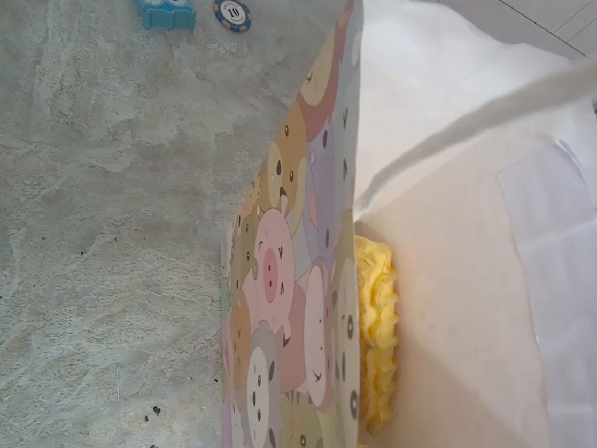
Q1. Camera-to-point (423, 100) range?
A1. 15.9 cm.

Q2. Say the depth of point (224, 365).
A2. 29.9 cm.

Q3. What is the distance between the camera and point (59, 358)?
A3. 28.0 cm.

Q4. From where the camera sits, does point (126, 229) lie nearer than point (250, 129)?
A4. Yes.

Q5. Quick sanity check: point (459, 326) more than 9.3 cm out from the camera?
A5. Yes.

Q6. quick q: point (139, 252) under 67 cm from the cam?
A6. Yes.

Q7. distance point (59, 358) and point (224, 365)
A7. 11.4 cm.

